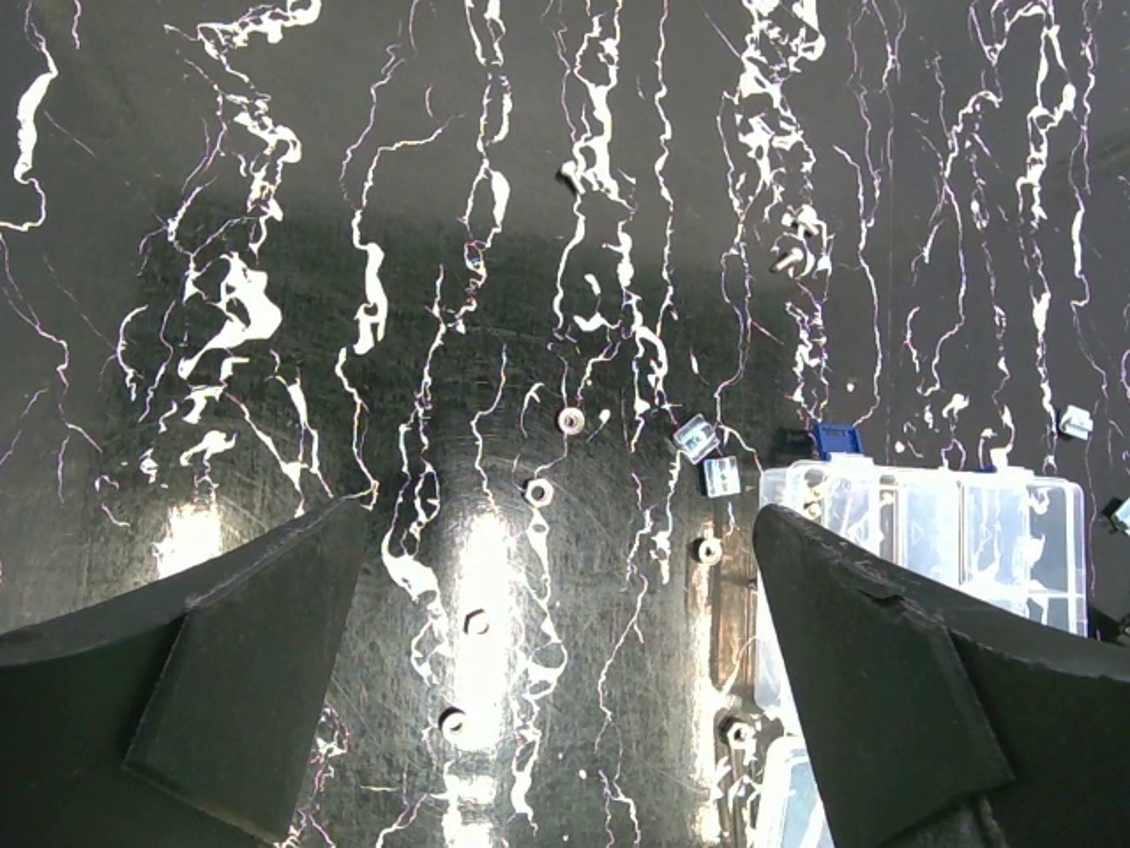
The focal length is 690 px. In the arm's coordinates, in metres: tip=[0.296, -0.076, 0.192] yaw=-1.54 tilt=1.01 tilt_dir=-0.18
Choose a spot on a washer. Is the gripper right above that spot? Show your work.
Washer: pixel (539, 490)
Where the gripper would land: (436, 513)
Offset right in the image ≈ 0.049 m
Offset up in the image ≈ 0.011 m
Image right, in the arm's axes = (cos(yaw), sin(yaw)) = (cos(-1.54), sin(-1.54)) = (0.031, -1.000)
Image up, in the arm's axes = (-sin(yaw), cos(yaw)) = (1.000, 0.031)
Move = offset right × image right + offset up × image up = 0.049 × (0.031, -1.000) + 0.011 × (1.000, 0.031) = (0.013, -0.049) m
Target = tip + move = (0.296, -0.076) + (0.013, -0.049) = (0.309, -0.125) m
Distance to move = √(0.013² + (-0.049)²) = 0.051 m
Lined up (within 0.02 m)? 0.051 ≥ 0.02, so no
